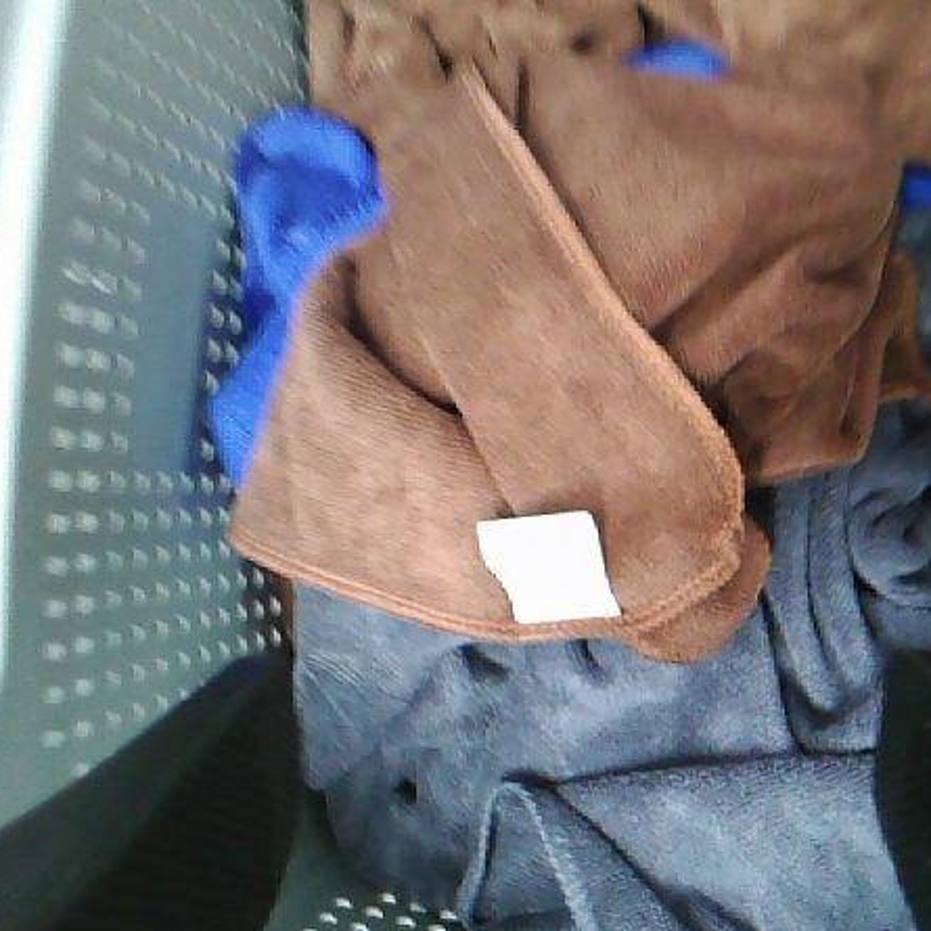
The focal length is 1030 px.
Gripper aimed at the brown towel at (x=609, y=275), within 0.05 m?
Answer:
yep
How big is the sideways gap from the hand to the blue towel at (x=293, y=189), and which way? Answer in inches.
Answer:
3.4 in left
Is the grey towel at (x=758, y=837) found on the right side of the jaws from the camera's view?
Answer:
yep
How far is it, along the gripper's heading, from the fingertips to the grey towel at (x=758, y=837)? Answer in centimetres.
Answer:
10.4 cm
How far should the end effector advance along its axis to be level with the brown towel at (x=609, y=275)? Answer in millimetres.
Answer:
137 mm
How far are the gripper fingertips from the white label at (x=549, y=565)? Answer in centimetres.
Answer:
12.5 cm
